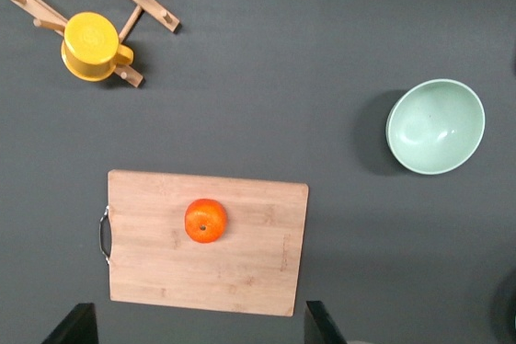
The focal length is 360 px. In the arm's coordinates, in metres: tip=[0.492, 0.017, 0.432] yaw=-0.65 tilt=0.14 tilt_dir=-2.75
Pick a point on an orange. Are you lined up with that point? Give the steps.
Orange: pixel (206, 218)
Going straight down, the gripper lands at: (236, 173)
Offset right in the image: about -0.043 m
Offset up in the image: about -0.057 m
Image right, in the arm's axes = (cos(yaw), sin(yaw)) = (cos(-0.65), sin(-0.65)) = (0.796, -0.605)
Image up, in the arm's axes = (-sin(yaw), cos(yaw)) = (0.605, 0.796)
Move = offset right * image right + offset up * image up = -0.043 * (0.796, -0.605) + (-0.057) * (0.605, 0.796) = (-0.069, -0.019) m
New position = tip + move = (0.492, 0.017) + (-0.069, -0.019) = (0.423, -0.002) m
Length of the move = sqrt((-0.069)^2 + (-0.019)^2) = 0.072 m
Lined up (within 0.02 m)? 0.072 >= 0.02, so no
